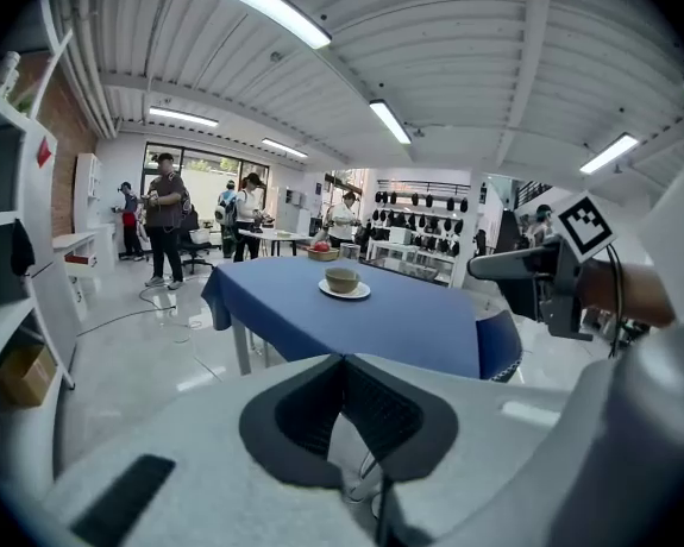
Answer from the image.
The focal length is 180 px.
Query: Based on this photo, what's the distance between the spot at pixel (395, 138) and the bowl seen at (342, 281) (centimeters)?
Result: 400.8 cm
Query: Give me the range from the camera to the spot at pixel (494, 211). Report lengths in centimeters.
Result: 460.8 cm
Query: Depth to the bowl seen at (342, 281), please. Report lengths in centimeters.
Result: 48.2 cm
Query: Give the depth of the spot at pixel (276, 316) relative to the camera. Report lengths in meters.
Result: 0.361 m
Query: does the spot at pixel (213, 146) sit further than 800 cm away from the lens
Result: no
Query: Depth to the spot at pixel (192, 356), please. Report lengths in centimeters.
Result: 101.5 cm
